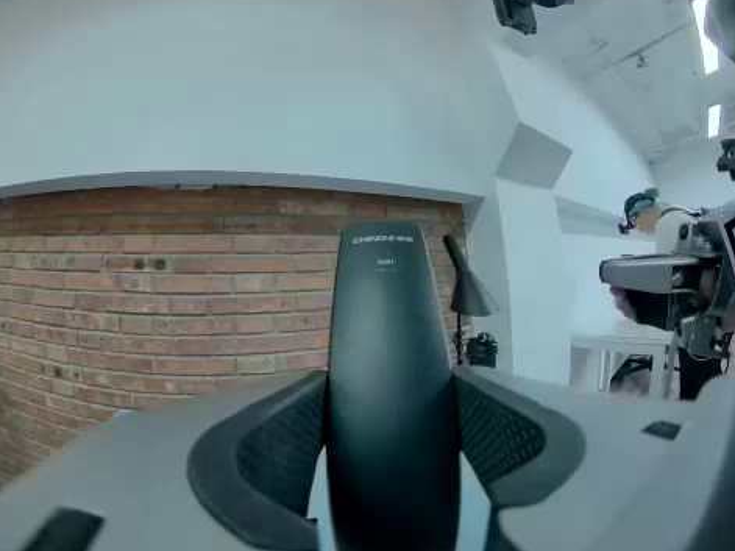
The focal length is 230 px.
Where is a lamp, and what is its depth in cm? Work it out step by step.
Pixel: (472, 300)
Edge pixels: (452, 299), (491, 296)
Span in pixels = √((491 − 452)² + (299 − 296)²) = 39 px
True span ≈ 11.4 cm
Depth = focal length × true span ÷ span in pixels = 230 × 11.4 ÷ 39 = 67.2 cm
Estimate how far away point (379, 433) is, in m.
0.085
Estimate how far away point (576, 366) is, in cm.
135.6
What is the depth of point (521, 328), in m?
0.762
